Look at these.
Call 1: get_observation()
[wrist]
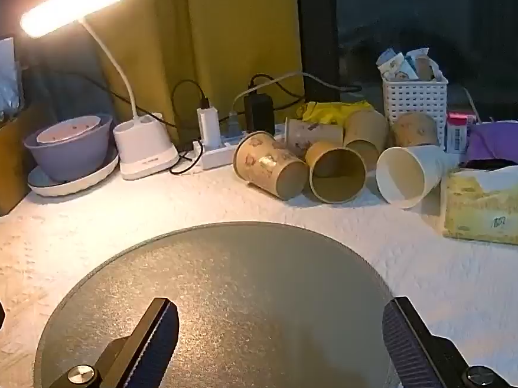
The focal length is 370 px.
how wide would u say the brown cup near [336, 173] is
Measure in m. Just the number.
0.072

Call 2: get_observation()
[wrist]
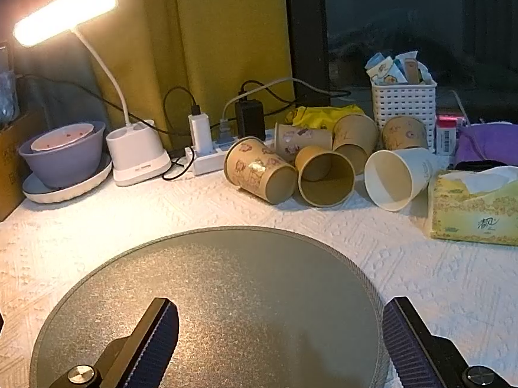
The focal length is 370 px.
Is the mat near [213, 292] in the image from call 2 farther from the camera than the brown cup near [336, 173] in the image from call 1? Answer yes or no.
No

